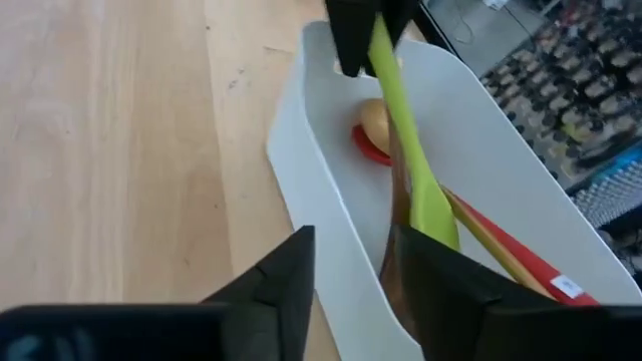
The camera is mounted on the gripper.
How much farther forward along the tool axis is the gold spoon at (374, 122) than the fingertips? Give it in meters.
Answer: 0.121 m
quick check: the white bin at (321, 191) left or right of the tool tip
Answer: left
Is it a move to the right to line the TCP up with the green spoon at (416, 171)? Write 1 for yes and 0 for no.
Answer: 1
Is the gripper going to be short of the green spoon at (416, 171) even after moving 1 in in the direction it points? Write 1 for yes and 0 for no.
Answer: 1
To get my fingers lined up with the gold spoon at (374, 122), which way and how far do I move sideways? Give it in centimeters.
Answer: right: 2.3 cm
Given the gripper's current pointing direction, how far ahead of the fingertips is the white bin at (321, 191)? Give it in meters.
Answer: 0.048 m
